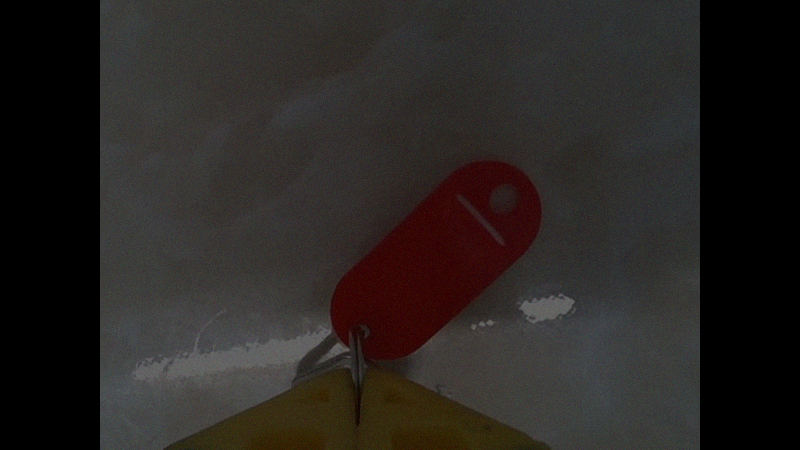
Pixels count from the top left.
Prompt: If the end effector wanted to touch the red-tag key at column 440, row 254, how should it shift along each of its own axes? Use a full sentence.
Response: Your fingertips get to the red-tag key at column 440, row 254 if you move the hand 16 millimetres to the right, 21 millimetres up and 17 millimetres forward.

